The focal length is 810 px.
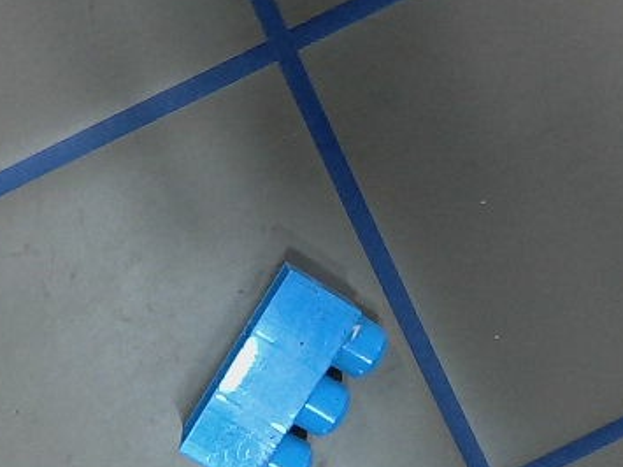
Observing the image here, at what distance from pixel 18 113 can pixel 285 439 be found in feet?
0.620

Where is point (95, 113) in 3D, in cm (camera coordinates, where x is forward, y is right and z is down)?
(36.5, -9.7, -5.4)

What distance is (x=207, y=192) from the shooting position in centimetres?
37.3

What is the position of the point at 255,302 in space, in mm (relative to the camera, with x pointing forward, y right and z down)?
(380, -26, 33)

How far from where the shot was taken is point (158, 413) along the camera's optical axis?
1.248 feet

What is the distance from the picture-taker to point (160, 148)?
369mm

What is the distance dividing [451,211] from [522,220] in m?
0.034

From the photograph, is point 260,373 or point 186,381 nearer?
point 260,373

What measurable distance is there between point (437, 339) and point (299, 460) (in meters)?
0.088

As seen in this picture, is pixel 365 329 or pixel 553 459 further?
pixel 553 459

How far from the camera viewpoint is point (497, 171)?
38.5cm

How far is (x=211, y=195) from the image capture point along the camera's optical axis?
374mm

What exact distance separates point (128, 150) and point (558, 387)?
234 millimetres

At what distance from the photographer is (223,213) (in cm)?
37.5

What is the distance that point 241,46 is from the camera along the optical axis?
0.369m

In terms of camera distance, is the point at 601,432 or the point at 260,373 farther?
the point at 601,432

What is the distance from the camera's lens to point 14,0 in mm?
357

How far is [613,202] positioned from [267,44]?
0.179 m

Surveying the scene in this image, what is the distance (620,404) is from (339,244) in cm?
16.1

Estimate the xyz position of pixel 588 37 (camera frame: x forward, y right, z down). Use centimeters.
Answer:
(38.3, 12.8, -9.0)

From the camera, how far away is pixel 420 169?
15.03 inches
